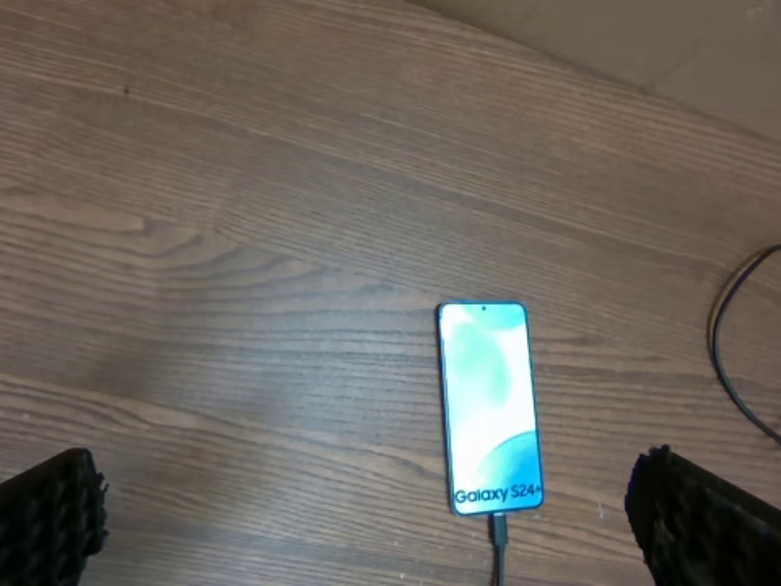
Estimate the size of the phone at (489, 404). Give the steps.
True size ~ 15.8 cm
Endpoints: (482, 301), (498, 512)
Size in the image = sqrt((498 - 482)**2 + (512 - 301)**2) = 212 px
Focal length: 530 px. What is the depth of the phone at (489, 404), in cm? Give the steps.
Depth = focal length * true size / size in the image = 530 * 15.8 / 212 = 39.5 cm
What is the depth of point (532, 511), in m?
0.41
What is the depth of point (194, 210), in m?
0.38
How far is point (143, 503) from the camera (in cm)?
34.1
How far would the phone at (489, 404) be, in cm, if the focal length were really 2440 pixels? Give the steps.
Depth = focal length * true size / size in the image = 2440 * 15.8 / 212 = 181.8 cm
